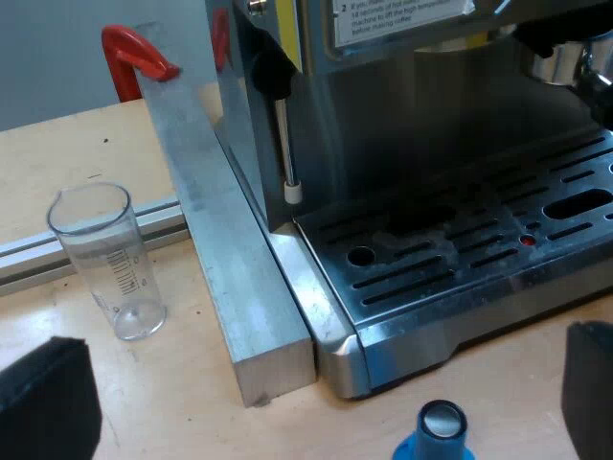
If I'm looking through this camera, how far away is the spot at pixel (162, 92) in inches? Answer in a sentence.
Answer: The spot at pixel (162, 92) has a depth from the camera of 24.2 inches.
Is the distance from the camera to the metal rail near (161, 224) smaller than the distance from the camera to the steam wand near (285, 145)? Answer yes or no.
Answer: No
Report the depth value at the thick aluminium bar near (225, 249). Answer in inches. Answer in a sentence.
Answer: From the lens, the thick aluminium bar near (225, 249) is about 16.9 inches away.
Distance of the blue tamper near (436, 433) from the lens in inches? Answer in a sentence.
Answer: The distance from the camera to the blue tamper near (436, 433) comes out to 11.6 inches.
If I'm looking through this camera, how far away is the spot at pixel (528, 363) in inches? Answer in a sentence.
Answer: The photo places the spot at pixel (528, 363) at a depth of 15.7 inches.
Say which is more distant from the camera: the spot at pixel (110, 186) or the red clamp near (134, 57). Answer in a sentence.
Answer: Of the pair the spot at pixel (110, 186) and the red clamp near (134, 57), the one farther out is the red clamp near (134, 57).
37 inches — is the espresso machine near (450, 115) closer than that to the camera? Answer yes or no.
Answer: Yes
What is the true 3D distance from the metal rail near (161, 224) to the espresso machine near (450, 115) in inches? Answer in a sentence.
Answer: Taking depth into account, the metal rail near (161, 224) and the espresso machine near (450, 115) are 10.0 inches apart.
